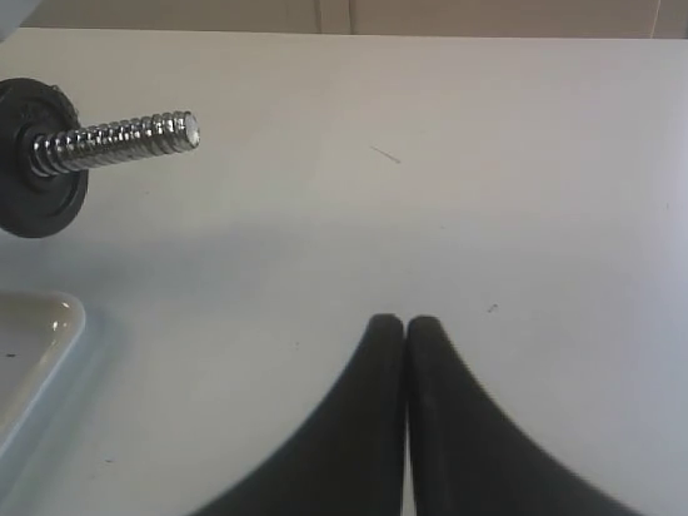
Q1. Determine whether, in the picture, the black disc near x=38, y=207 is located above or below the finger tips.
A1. Above.

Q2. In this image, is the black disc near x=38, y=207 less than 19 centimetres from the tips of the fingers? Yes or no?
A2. No.

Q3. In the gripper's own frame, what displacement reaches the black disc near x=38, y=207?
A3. Left by 18.6 centimetres, down by 4.5 centimetres, forward by 20.0 centimetres.

